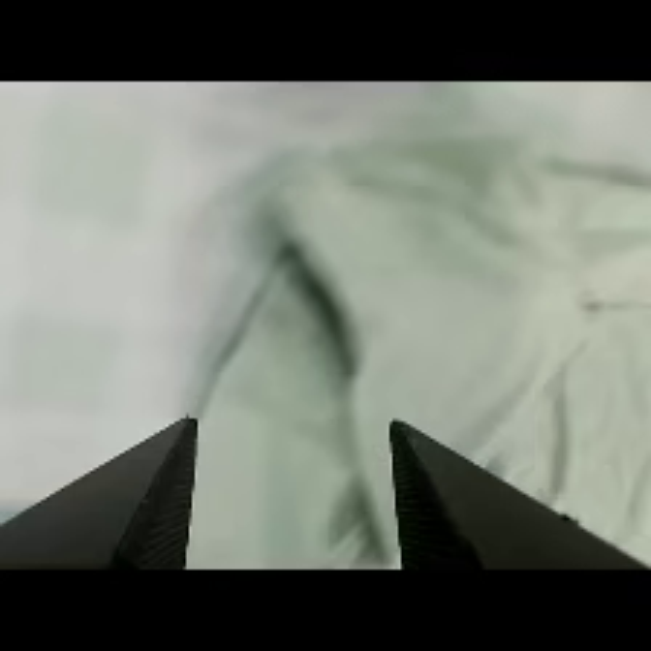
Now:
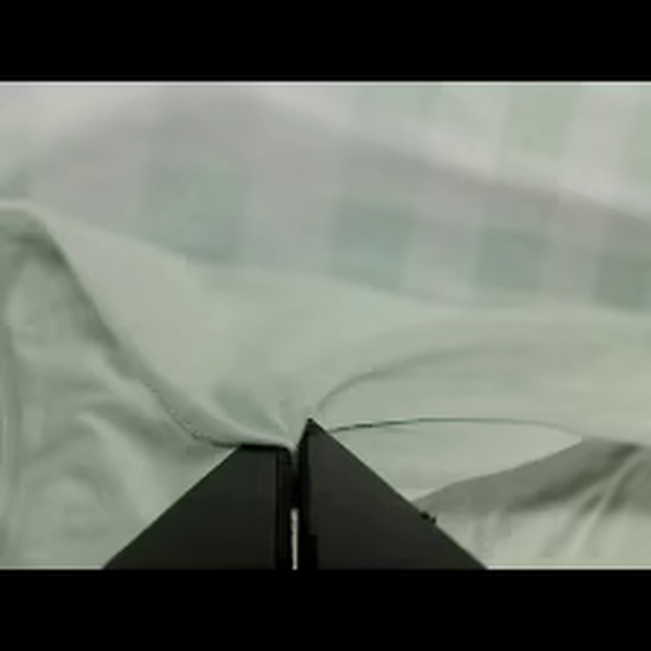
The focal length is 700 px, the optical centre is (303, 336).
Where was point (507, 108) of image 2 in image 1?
out of view
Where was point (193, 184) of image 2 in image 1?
out of view
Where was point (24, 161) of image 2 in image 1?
out of view
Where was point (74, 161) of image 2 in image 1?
out of view
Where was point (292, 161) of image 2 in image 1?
out of view
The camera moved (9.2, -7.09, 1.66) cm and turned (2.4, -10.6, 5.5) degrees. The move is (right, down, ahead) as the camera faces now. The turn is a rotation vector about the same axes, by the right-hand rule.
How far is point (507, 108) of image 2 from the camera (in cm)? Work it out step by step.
In image 1: out of view, so can't triangulate
Depth by eye ≈ 31.1 cm
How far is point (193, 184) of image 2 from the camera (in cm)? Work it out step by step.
In image 1: out of view, so can't triangulate
Depth by eye ≈ 26.0 cm
